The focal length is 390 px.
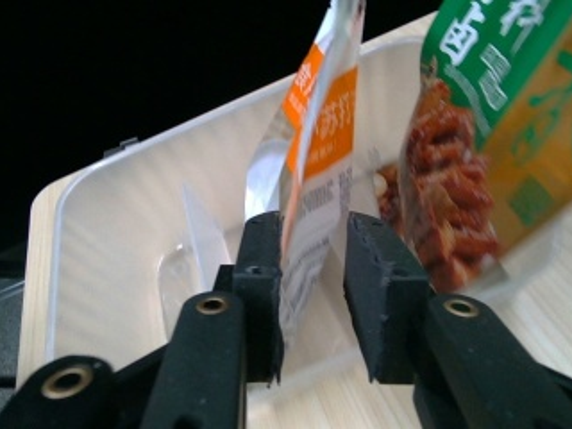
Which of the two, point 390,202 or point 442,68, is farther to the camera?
point 390,202

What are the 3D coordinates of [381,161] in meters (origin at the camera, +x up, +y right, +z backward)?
(0.039, 0.071, -0.292)

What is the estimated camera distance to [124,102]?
83.4cm

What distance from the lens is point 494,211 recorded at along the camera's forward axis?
0.465 feet

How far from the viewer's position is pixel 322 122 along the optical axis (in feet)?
0.53

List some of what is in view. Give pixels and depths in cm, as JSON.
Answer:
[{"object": "white-and-orange packet", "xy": [317, 161], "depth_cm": 17.0}, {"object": "green-and-yellow bag", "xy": [512, 117], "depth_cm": 14.3}]

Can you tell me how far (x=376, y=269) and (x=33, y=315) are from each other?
0.30 meters

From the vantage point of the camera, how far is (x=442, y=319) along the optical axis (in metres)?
0.07

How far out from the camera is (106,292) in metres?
0.22

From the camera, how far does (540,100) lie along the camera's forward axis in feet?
0.43

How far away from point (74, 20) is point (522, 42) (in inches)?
30.63

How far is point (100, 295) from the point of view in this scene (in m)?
0.21

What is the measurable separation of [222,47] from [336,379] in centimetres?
75.2

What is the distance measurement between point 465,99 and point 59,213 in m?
0.21

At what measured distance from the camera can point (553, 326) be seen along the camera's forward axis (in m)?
0.21

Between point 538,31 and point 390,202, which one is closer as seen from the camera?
point 538,31

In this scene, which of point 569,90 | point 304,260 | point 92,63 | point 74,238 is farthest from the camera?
point 92,63

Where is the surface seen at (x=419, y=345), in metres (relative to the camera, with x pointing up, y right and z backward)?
(-0.025, 0.025, -0.074)
